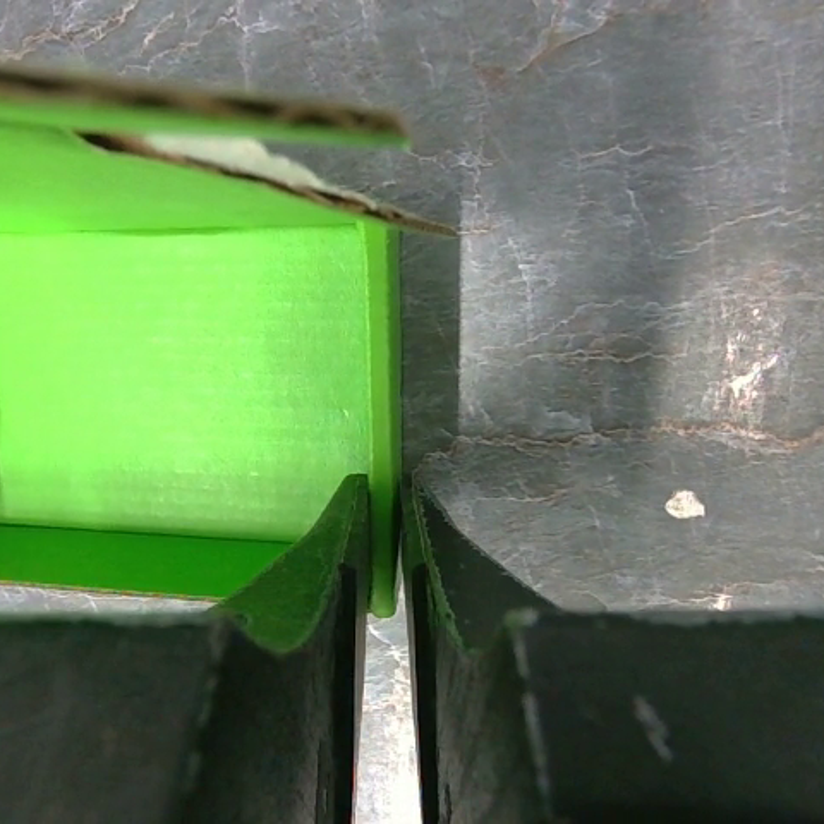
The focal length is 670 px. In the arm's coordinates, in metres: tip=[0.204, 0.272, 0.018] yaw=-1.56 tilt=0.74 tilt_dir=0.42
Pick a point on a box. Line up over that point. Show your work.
Box: at (124, 325)
Spot straight below the gripper: (395, 484)
Gap right in the picture ≈ -0.063 m
Gap up in the picture ≈ 0.037 m
Picture right, in the arm's axes = (cos(yaw), sin(yaw)) = (cos(-1.56), sin(-1.56)) = (0.011, -1.000)
Picture up, in the arm's axes = (-sin(yaw), cos(yaw)) = (1.000, 0.011)
Move = gap right × picture right + gap up × picture up = -0.063 × (0.011, -1.000) + 0.037 × (1.000, 0.011) = (0.036, 0.063) m
Goal = tip + move = (0.204, 0.272) + (0.036, 0.063) = (0.240, 0.335) m
Length of the move = √(0.036² + 0.063²) = 0.073 m
Lined up to begin with (within 0.02 m)? 0.073 ≥ 0.02, so no
